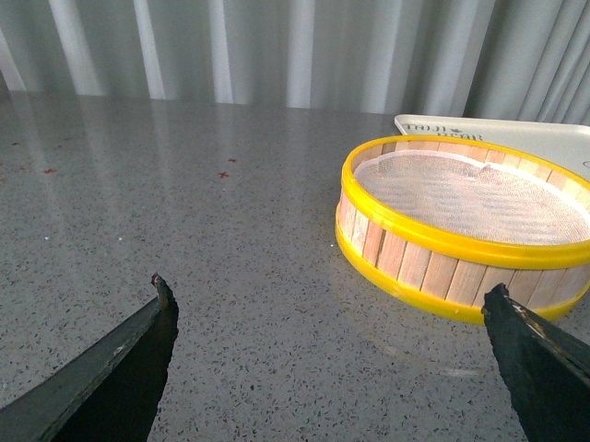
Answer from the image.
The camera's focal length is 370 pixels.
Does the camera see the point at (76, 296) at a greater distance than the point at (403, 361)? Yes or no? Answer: Yes
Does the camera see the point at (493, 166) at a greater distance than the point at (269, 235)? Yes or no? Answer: Yes
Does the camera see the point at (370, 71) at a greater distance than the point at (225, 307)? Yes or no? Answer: Yes
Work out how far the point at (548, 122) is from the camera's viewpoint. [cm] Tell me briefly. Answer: Maybe 73.0 centimetres.
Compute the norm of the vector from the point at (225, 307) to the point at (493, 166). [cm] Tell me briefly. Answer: My estimate is 32.9 centimetres.
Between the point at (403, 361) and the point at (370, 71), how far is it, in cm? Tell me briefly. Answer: ~62.3 centimetres
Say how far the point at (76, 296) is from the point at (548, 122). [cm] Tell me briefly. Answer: Estimated: 85.3 centimetres.
